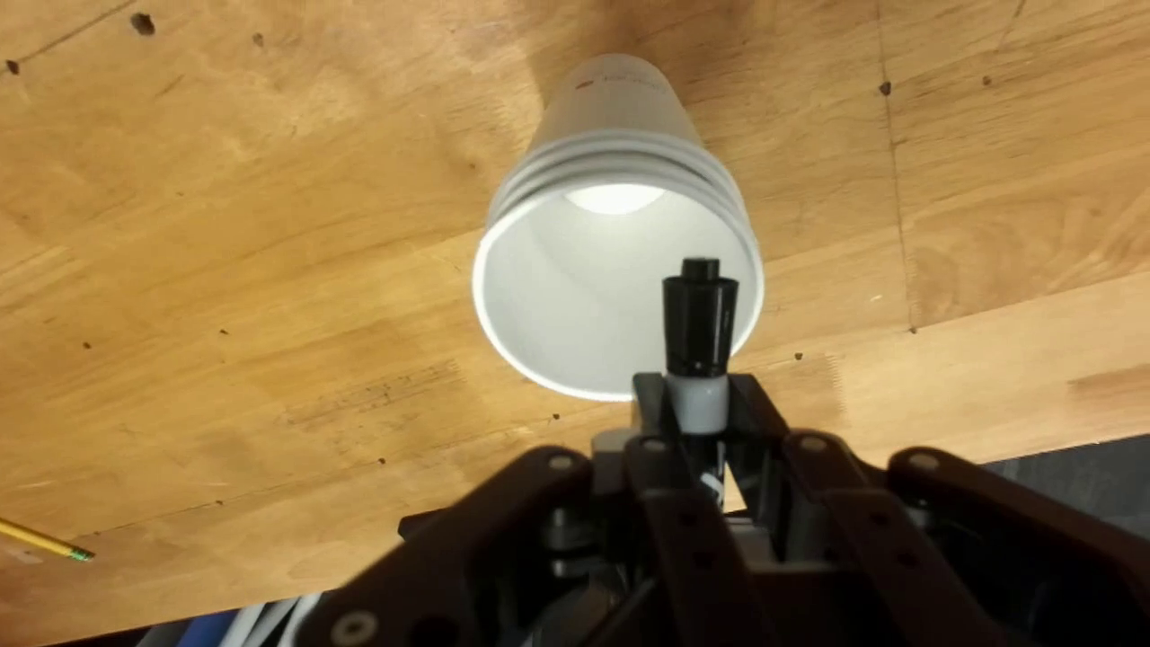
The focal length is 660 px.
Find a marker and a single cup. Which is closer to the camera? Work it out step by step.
Marker: at (699, 350), depth ≈ 15.2 cm
Single cup: at (584, 306), depth ≈ 25.6 cm
Comparison: 15.2 < 25.6
Closer to the camera: marker
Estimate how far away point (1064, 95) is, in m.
0.29
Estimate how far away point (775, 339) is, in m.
0.39
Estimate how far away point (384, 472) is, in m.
0.49
